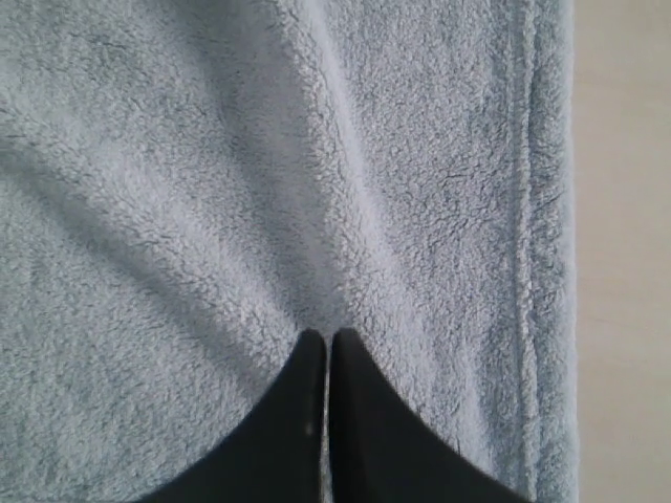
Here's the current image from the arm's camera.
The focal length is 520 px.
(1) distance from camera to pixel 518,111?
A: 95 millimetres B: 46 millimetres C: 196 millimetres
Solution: C
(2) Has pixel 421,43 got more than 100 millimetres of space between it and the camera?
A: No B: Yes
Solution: B
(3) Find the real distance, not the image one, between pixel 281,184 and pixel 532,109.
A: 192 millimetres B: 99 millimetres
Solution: B
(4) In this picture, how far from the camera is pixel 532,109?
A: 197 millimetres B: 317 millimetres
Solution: A
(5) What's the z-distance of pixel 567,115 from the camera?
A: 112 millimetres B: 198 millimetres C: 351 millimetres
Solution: B
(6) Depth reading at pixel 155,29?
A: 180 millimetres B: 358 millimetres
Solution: A
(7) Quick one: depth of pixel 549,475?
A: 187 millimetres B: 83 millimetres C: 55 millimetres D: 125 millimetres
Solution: A
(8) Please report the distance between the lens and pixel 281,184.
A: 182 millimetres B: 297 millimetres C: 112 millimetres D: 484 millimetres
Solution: A
